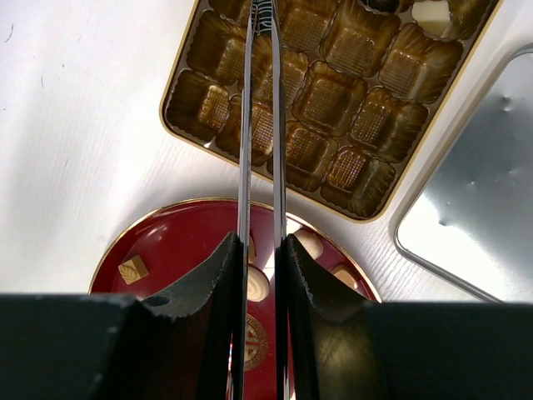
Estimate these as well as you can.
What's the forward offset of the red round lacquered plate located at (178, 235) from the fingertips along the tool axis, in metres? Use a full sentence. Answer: Depth-wise, along the approach, the red round lacquered plate located at (178, 235) lies in front of the fingers by 0.093 metres.
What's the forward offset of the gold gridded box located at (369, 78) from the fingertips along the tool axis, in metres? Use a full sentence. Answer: Depth-wise, along the approach, the gold gridded box located at (369, 78) lies in front of the fingers by 0.152 metres.
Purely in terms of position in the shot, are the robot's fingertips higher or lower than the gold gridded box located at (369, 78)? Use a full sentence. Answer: In the shot, the robot's fingertips appear lower than the gold gridded box located at (369, 78).
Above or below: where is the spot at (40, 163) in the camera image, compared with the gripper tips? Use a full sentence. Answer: In the camera image, the spot at (40, 163) is above the gripper tips.
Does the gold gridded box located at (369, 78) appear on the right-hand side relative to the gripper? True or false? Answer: True.
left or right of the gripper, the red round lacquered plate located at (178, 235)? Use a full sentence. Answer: In this image, the red round lacquered plate located at (178, 235) sits on the gripper's left.
